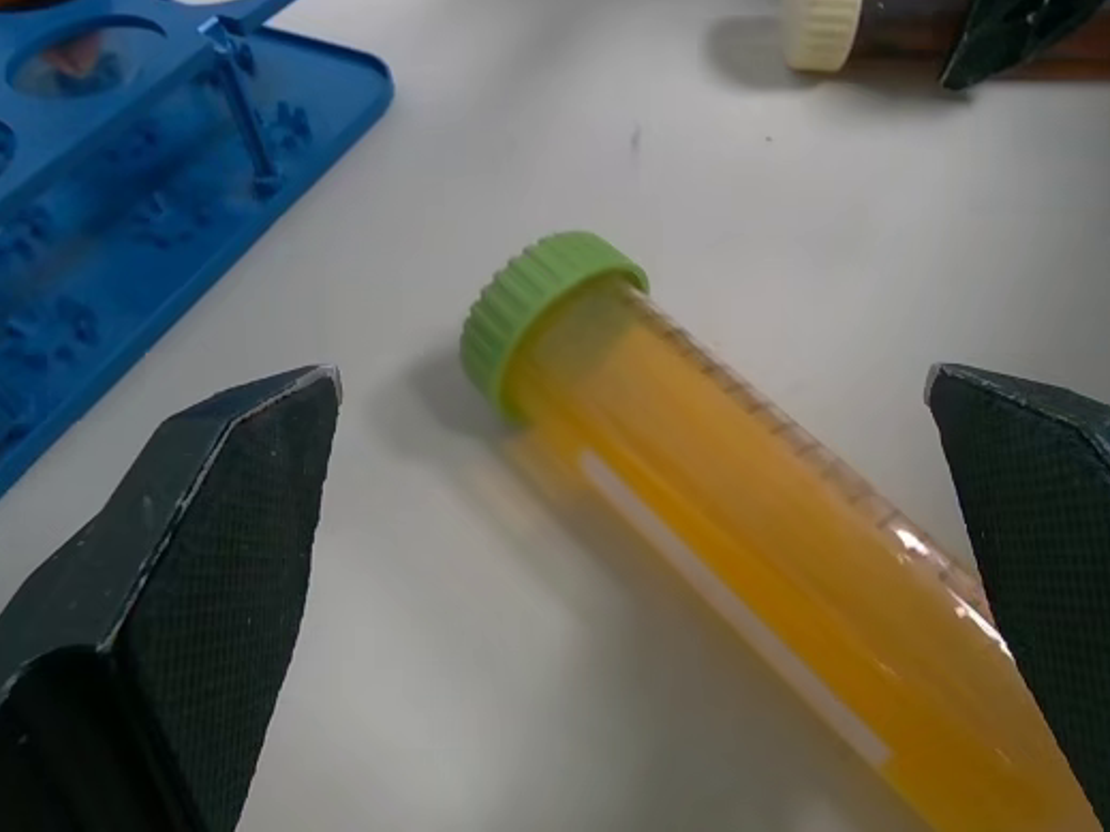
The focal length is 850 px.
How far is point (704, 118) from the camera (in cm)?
20.8
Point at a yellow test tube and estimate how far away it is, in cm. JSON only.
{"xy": [852, 606], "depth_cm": 11.3}
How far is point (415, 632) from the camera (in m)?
0.128
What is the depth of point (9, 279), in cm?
17.2
